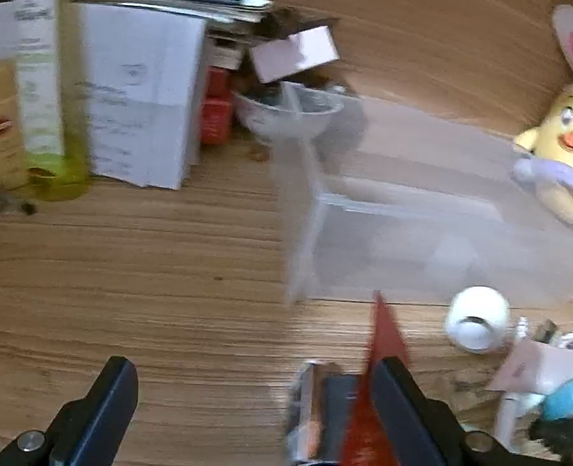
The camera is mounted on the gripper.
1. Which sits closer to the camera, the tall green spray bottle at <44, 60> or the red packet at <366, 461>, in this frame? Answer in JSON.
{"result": "red packet"}
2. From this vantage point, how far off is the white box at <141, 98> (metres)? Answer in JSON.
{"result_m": 0.237}
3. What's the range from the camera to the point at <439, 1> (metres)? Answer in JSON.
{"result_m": 0.350}
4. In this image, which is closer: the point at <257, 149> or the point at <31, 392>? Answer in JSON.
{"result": "point at <31, 392>"}
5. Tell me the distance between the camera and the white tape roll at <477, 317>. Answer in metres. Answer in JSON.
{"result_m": 0.208}
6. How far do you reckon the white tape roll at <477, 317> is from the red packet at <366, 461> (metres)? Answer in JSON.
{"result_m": 0.133}
